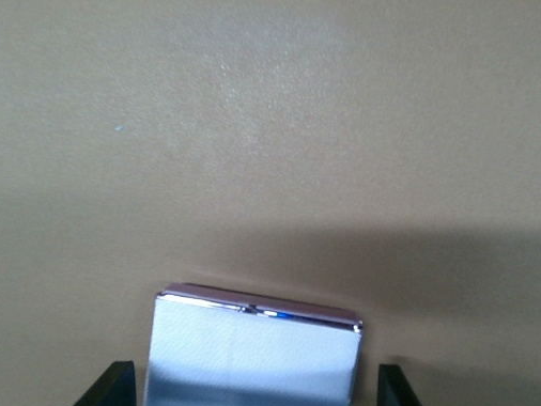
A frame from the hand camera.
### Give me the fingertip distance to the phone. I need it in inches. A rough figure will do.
1 in

